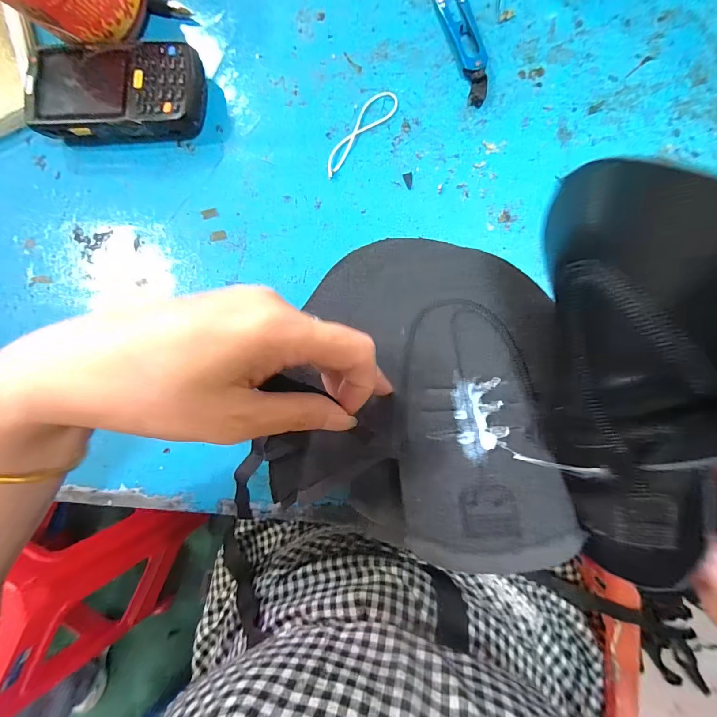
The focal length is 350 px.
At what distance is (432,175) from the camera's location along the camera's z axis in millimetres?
267

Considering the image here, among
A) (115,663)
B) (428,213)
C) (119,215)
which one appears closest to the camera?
(428,213)

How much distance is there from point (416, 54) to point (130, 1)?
23.9 cm

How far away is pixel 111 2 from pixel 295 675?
486 millimetres

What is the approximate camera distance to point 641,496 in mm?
162

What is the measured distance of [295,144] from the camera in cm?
28.5

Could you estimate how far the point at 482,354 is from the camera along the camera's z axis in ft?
0.70

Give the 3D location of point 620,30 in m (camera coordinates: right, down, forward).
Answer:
(0.193, -0.241, 0.255)

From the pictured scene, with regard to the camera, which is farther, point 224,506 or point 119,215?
point 119,215

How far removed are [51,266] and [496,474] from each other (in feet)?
1.31

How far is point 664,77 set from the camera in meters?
0.25

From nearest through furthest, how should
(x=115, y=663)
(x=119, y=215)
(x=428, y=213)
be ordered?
1. (x=428, y=213)
2. (x=119, y=215)
3. (x=115, y=663)

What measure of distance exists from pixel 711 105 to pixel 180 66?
0.39 metres

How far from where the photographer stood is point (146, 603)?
2.977 ft

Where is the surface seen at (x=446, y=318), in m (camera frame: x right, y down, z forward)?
(0.056, -0.026, 0.222)

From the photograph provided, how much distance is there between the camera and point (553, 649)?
0.29 m

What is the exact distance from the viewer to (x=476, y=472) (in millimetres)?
190

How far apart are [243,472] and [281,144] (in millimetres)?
261

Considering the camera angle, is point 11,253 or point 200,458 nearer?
point 200,458

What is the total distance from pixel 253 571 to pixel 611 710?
13.34 inches

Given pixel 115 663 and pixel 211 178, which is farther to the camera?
pixel 115 663

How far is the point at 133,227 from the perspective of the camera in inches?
11.78

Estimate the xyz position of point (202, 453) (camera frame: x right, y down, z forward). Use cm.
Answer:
(-12.6, 7.7, 27.9)
